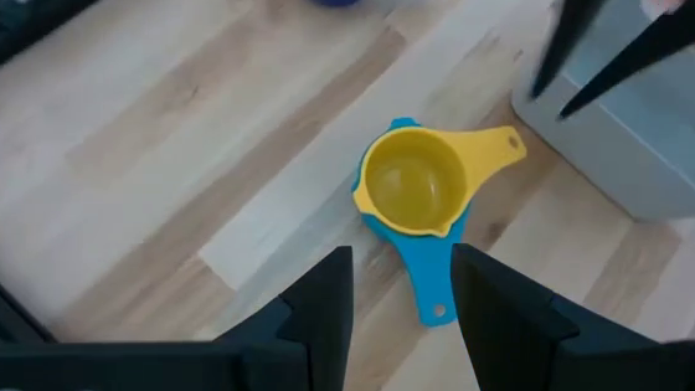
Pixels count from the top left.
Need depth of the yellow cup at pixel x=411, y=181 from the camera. The depth is 330 mm.
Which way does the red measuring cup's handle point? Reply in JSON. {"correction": "There is no red measuring cup; the one on top is yellow.", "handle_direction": "right and slightly up"}
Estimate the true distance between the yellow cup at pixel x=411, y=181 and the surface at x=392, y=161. Close to 23 mm.
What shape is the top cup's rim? Round, with small pouring spouts
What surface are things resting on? They are on a light wooden surface with a plank pattern.
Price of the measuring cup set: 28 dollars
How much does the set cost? 28 dollars
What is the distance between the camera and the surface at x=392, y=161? It's roughly 328 mm from the lens.
